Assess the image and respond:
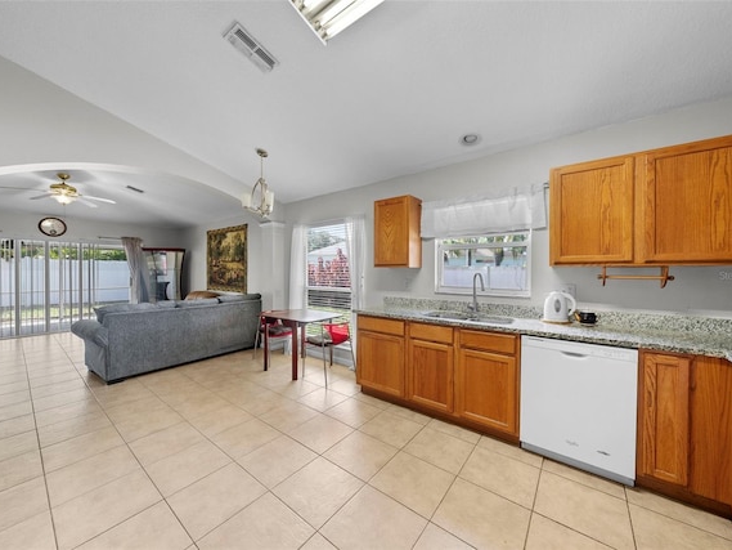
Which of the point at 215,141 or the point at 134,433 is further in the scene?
the point at 215,141

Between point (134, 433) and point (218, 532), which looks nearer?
point (218, 532)

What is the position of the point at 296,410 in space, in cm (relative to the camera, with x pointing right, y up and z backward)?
(-65, -125, -269)

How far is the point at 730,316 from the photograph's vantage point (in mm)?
1963

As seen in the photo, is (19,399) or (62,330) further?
(62,330)

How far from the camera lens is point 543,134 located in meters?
2.48

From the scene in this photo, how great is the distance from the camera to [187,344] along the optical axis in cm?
386

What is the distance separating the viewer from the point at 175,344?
3.73 meters

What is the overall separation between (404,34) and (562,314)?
223 cm

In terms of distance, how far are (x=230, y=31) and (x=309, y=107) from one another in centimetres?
74

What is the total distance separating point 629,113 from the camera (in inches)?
86.1

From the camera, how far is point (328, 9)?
1.61 meters

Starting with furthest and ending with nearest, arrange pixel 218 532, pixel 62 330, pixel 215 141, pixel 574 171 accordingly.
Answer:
pixel 62 330
pixel 215 141
pixel 574 171
pixel 218 532

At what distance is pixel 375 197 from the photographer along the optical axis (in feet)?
11.8

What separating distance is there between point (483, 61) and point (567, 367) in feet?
6.70

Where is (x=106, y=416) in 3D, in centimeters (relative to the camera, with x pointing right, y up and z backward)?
(-229, -124, -248)

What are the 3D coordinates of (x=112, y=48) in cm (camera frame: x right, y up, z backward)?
(-198, 177, -221)

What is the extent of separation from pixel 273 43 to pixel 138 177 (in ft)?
12.0

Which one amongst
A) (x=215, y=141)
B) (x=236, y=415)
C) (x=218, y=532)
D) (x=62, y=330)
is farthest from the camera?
(x=62, y=330)

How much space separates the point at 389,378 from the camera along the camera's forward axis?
2.83 metres

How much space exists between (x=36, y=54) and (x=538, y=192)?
170 inches

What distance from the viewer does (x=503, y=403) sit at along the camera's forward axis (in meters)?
2.20

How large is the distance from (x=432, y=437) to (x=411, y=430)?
0.58 feet
